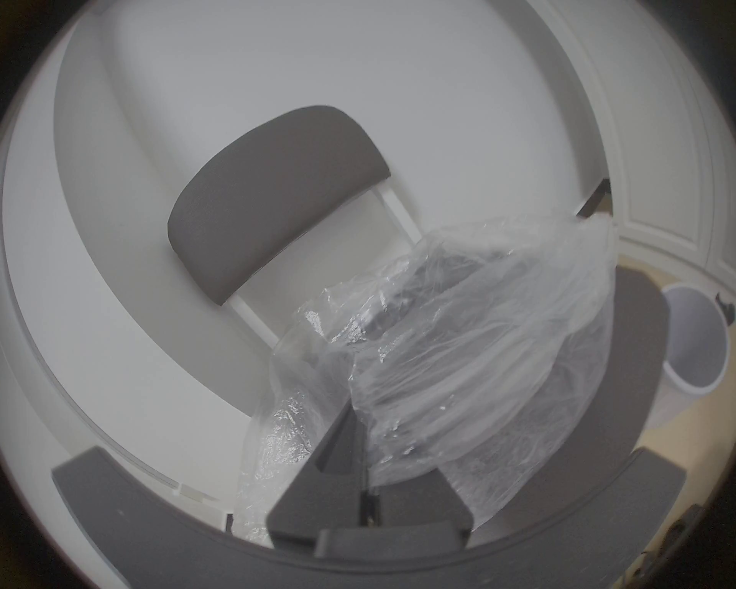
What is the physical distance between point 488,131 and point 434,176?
0.797 feet

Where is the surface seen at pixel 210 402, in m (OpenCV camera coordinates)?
(-0.208, 0.142, 0.198)

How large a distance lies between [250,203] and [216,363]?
0.24 m

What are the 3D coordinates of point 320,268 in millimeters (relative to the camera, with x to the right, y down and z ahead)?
(-108, -60, 444)

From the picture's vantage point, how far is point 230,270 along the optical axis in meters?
0.26

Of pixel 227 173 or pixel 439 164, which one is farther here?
pixel 439 164

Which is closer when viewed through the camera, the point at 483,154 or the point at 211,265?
the point at 211,265

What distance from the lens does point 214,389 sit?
0.20 m

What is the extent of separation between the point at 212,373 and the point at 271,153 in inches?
13.02

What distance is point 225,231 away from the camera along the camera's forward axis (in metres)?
0.25

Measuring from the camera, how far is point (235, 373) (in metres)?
0.25

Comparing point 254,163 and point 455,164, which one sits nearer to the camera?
point 254,163

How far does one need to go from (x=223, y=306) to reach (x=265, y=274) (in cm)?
13.0

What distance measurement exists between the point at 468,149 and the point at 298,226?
1.574 feet

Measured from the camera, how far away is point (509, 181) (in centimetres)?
46.6

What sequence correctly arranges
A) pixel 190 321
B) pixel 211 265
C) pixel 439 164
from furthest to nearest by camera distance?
pixel 439 164
pixel 211 265
pixel 190 321

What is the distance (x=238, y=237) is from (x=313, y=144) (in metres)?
0.19

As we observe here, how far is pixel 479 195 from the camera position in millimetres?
466

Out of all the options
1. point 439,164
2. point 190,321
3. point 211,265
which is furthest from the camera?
point 439,164

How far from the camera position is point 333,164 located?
280mm

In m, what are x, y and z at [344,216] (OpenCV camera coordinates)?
(-0.049, -0.170, 0.413)

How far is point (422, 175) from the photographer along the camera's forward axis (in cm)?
41.9

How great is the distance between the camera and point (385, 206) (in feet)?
1.19
